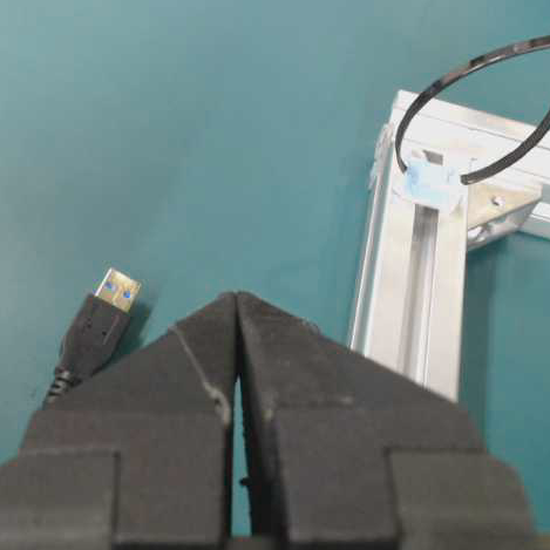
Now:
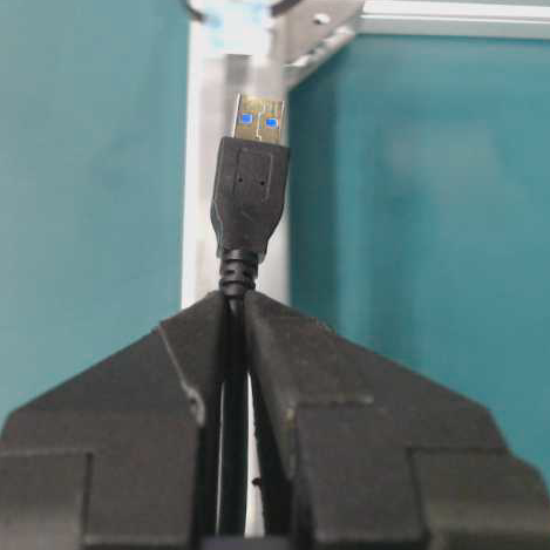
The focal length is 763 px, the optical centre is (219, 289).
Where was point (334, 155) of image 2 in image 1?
[487, 321]
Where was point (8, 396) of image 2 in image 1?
hidden
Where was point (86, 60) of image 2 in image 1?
[278, 192]
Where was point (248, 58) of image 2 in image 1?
[434, 213]
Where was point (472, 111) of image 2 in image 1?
out of view
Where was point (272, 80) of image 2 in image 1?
[455, 234]
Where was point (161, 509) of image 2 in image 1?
on the gripper
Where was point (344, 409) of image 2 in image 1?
on the gripper
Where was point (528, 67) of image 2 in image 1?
out of view
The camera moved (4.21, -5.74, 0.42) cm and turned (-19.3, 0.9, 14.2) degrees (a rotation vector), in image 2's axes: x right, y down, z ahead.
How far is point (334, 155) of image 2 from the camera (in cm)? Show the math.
In image 1: (487, 321)
Lens distortion: small
With the camera's turn undone = (487, 321) rotated by (19.3, -0.9, -14.2) degrees = (456, -10)
Parallax in y = -10 - 155 = -165 px
Pixels from centre = -10 - 289 = -299 px
Depth = (focal length * move down - pixels from centre * move ahead) / parallax = (763 * (-5.74) - (-299) * 0.42) / (-165) = (-4379.62 - (-125.58)) / (-165) = -4254.04 / (-165) = 25.8 cm
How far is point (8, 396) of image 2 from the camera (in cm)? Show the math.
In image 1: hidden, so can't triangulate
Estimated depth ~ 22.6 cm
